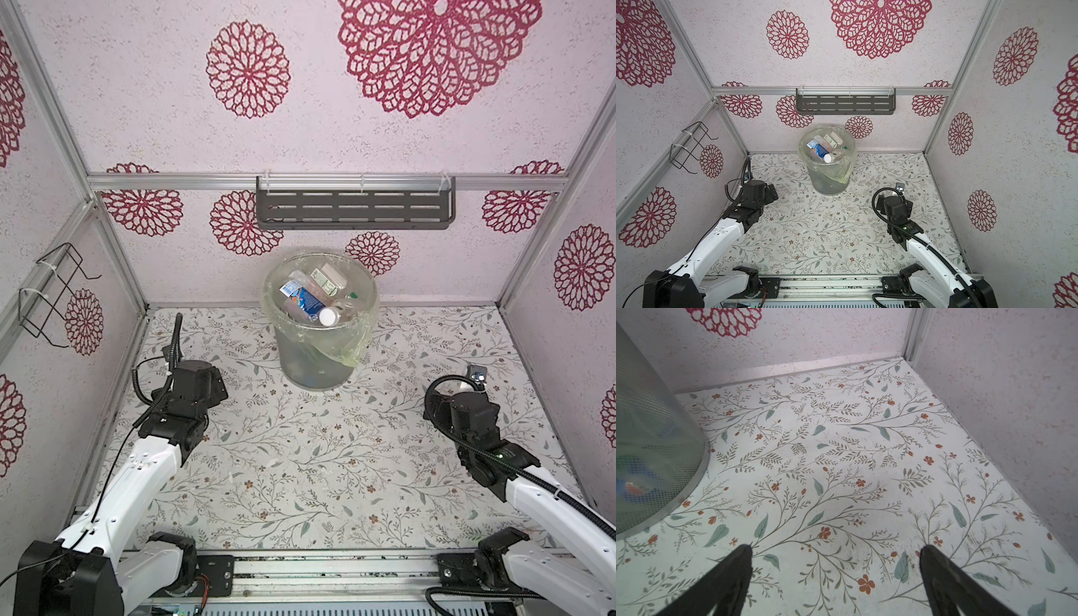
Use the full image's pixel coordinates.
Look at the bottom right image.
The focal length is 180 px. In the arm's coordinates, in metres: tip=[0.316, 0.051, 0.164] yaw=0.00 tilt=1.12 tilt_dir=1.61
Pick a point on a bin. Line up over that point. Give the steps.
Bin: pixel (637, 438)
Spot straight below the gripper: (844, 579)
Offset right in the image ≈ -0.236 m
Offset up in the image ≈ 0.123 m
Image right, in the arm's axes = (cos(yaw), sin(yaw)) = (cos(0.00), sin(0.00)) = (1.000, 0.000)
Image up, in the arm's axes = (-sin(yaw), cos(yaw)) = (0.000, 1.000)
Move = offset right × image right + offset up × image up = -0.236 × (1.000, 0.000) + 0.123 × (0.000, 1.000) = (-0.236, 0.123) m
Goal = tip + move = (0.316, 0.051) + (-0.236, 0.123) = (0.080, 0.174) m
Distance to move = √((-0.236)² + 0.123²) = 0.266 m
Already lined up (within 0.02 m)? 0.266 ≥ 0.02, so no
